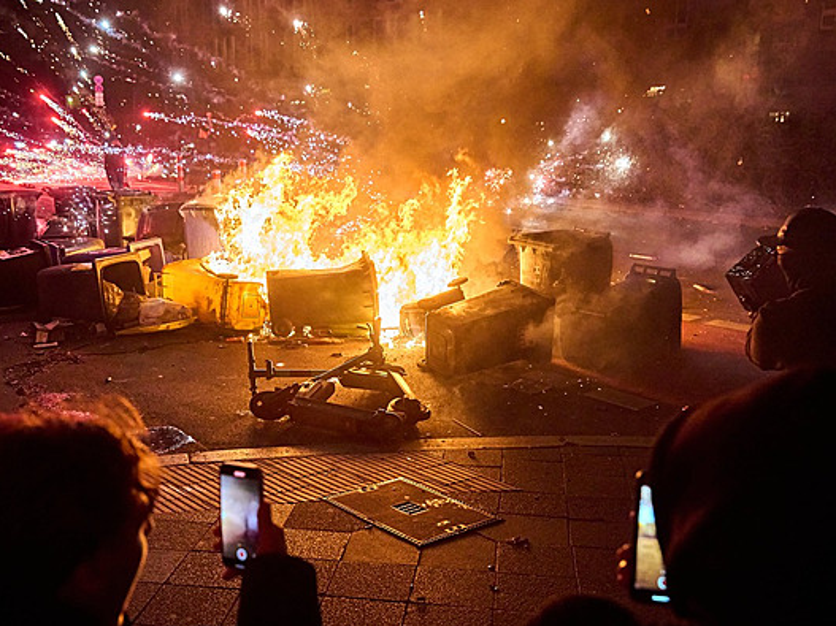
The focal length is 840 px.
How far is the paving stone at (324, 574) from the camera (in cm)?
499.2
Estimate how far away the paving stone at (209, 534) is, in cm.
537.9
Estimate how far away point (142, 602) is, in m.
4.75
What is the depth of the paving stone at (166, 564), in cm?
511.3
